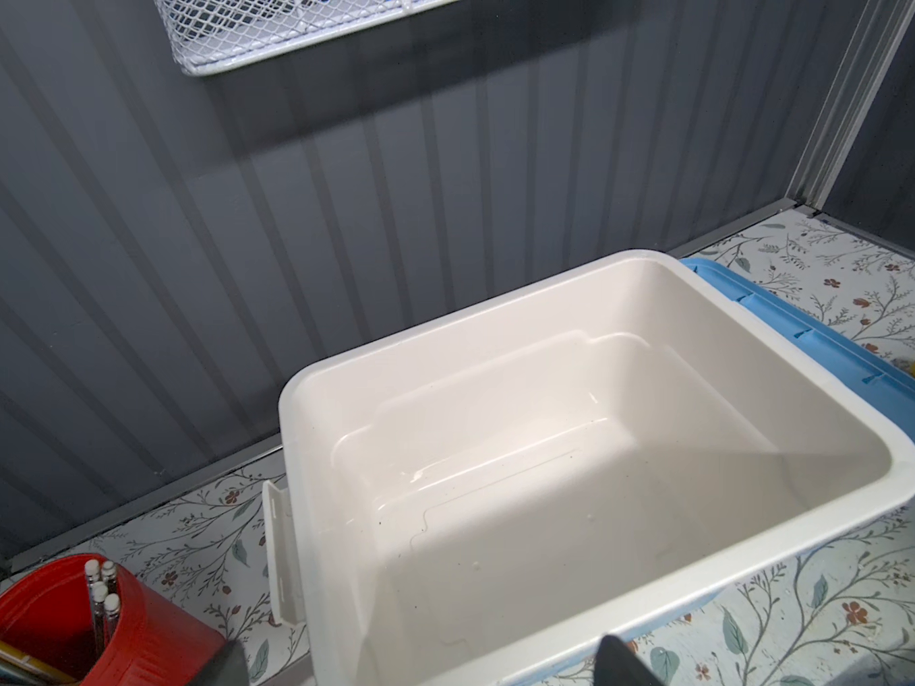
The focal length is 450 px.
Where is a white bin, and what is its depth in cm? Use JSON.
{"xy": [573, 453], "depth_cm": 46.0}
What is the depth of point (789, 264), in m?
0.585
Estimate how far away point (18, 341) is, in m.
0.395
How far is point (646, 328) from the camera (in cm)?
39.4
